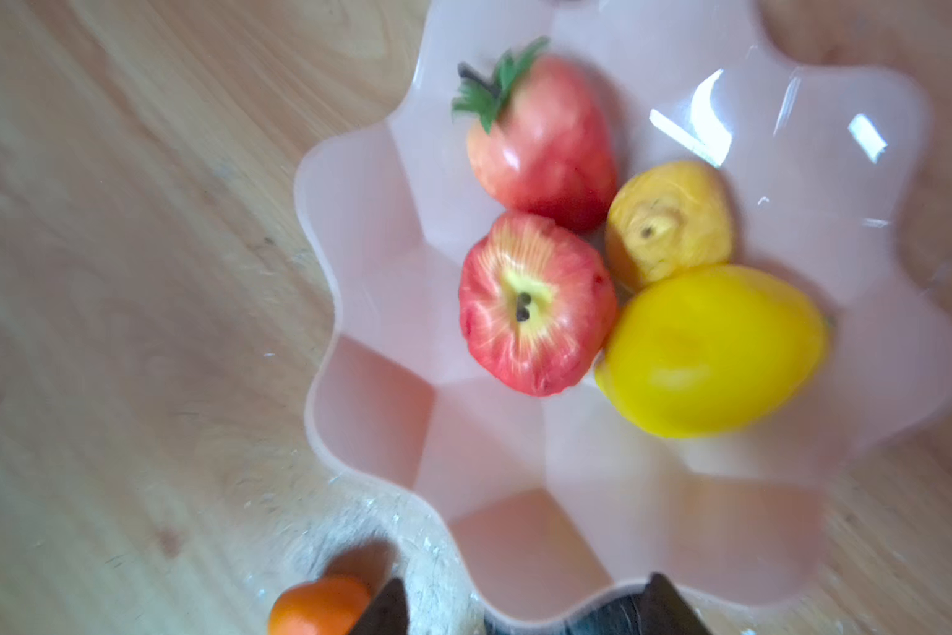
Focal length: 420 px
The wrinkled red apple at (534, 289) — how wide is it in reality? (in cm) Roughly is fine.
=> ~6cm.
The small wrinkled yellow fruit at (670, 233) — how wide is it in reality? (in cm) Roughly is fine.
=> ~5cm.
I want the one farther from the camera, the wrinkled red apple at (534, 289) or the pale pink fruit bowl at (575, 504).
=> The pale pink fruit bowl.
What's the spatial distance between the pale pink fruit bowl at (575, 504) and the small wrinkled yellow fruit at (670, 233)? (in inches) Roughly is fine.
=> ~5in.
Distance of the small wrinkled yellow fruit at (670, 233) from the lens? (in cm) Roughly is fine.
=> ~17cm.
